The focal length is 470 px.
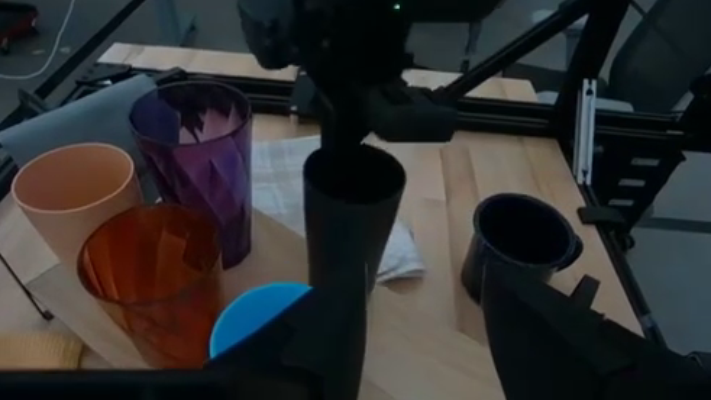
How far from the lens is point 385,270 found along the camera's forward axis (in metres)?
0.497

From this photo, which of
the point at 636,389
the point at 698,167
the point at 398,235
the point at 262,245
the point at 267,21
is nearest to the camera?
the point at 636,389

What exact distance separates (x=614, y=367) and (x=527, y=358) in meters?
0.023

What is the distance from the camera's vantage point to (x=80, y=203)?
388mm

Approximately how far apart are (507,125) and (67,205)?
1.983 ft

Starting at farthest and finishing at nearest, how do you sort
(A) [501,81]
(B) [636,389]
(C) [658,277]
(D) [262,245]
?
1. (C) [658,277]
2. (A) [501,81]
3. (D) [262,245]
4. (B) [636,389]

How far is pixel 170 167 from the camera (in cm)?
35.7

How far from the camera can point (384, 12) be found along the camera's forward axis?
0.277 meters

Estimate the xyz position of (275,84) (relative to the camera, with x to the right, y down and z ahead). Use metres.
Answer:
(-0.128, -0.188, 0.778)

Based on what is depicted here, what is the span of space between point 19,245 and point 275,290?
366 mm

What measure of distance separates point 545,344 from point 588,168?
67.1 centimetres

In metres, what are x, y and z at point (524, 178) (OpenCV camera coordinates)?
(0.246, -0.031, 0.663)

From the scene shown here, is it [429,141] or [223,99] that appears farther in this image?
[223,99]

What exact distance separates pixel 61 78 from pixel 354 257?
2.651m

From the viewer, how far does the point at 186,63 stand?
83.3cm

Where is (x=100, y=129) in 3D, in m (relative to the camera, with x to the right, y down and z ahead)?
(-0.209, -0.058, 0.401)

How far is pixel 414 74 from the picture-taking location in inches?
33.93

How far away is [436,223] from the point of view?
0.580 m

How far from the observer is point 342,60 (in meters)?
0.290

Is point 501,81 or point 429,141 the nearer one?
point 429,141

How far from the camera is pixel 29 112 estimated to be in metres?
0.672

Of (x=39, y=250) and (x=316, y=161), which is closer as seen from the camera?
(x=316, y=161)

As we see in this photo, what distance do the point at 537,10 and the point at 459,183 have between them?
3.398 meters
